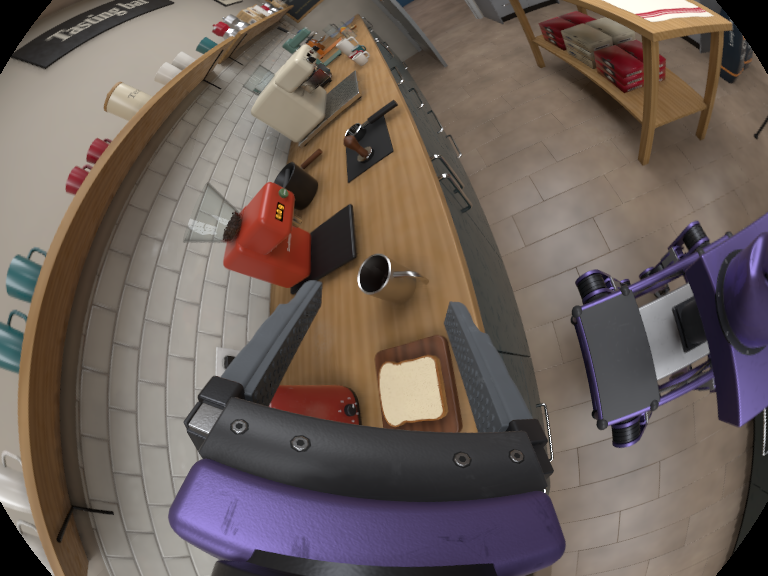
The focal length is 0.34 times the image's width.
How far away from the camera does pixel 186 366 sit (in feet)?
1.689

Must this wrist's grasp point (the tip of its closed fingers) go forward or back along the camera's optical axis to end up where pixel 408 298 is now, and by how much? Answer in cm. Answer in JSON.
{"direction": "forward", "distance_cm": 29.4}

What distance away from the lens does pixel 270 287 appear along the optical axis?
825 mm

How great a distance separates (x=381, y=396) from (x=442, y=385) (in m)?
0.111

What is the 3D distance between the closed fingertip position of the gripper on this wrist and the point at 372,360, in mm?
343

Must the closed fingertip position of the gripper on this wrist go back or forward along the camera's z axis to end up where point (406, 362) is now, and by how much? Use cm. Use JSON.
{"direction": "forward", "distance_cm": 23.6}

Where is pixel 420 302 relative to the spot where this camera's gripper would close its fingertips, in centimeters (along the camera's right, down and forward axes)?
(6.3, 1.5, 28.6)

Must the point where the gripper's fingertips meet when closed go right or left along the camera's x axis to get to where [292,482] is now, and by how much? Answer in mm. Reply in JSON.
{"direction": "left", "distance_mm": 19}

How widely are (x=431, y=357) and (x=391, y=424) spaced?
0.429ft

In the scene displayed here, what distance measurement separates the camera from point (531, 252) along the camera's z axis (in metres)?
1.174

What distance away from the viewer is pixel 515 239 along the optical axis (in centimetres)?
124.4

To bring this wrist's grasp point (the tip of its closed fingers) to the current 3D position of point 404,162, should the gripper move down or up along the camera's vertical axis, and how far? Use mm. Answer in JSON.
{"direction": "up", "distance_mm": 306}

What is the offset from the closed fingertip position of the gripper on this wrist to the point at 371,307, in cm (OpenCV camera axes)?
(-2.5, 2.9, 35.4)

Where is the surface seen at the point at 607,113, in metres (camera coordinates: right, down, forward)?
(1.375, -1.074, 0.953)

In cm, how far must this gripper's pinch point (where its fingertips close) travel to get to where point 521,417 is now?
10.9

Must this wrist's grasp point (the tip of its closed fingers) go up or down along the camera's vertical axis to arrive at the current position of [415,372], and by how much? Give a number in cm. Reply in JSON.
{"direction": "down", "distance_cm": 11.9}

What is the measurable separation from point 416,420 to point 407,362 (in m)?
0.093

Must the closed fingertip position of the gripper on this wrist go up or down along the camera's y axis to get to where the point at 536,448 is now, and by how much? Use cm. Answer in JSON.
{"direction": "down", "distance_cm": 4.1}

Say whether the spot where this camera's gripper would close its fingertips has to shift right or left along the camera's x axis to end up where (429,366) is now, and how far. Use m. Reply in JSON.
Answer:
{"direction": "right", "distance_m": 0.067}

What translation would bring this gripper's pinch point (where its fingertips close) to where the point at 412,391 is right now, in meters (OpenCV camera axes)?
(0.043, 0.149, 0.215)
